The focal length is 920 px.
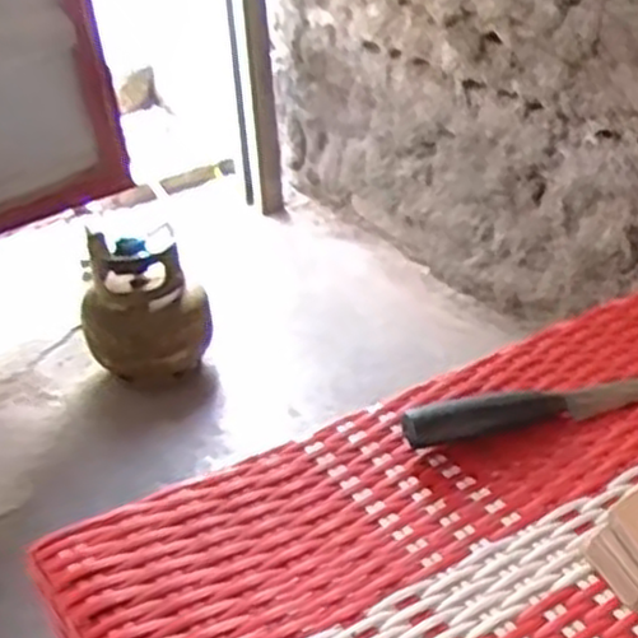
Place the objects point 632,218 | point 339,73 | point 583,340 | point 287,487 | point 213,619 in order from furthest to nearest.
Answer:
point 339,73, point 632,218, point 583,340, point 287,487, point 213,619

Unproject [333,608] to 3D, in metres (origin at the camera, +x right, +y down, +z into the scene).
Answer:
(0.007, 0.146, 0.456)

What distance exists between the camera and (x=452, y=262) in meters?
2.236

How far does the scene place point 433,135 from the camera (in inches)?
82.89

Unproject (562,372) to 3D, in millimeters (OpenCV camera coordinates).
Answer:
(169, 37, 627)

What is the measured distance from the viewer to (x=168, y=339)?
1.864m

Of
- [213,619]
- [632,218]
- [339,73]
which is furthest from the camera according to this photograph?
[339,73]

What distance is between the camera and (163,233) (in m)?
1.862

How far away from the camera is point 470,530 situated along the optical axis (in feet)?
1.639

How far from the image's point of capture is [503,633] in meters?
0.439

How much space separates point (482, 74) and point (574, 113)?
0.872 ft

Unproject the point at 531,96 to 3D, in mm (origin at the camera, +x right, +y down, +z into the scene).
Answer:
(423, -437, 1847)

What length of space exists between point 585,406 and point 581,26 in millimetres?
1328

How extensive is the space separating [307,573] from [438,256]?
1.844 meters

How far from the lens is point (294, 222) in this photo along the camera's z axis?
2.617m

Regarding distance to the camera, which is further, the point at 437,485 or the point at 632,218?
the point at 632,218

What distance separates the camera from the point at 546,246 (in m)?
1.910

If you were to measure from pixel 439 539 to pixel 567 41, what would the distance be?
4.861 feet

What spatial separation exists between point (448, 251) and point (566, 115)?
515mm

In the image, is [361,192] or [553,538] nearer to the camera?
[553,538]

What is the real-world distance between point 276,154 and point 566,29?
1028mm

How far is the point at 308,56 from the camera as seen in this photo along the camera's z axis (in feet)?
8.278

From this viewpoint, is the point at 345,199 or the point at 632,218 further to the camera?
the point at 345,199
